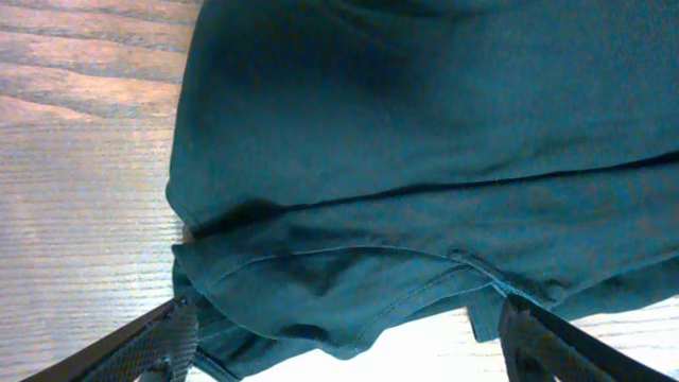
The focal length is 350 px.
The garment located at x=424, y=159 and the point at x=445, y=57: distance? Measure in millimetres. Roughly 56 mm.
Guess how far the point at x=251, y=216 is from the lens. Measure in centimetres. Roughly 18.6 cm.
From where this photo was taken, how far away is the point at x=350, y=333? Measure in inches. Roughly 7.6 in.
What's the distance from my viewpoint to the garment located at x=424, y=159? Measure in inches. Roughly 7.6 in.
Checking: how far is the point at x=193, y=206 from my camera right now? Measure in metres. Roughly 0.180 m.
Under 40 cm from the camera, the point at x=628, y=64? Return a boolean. True
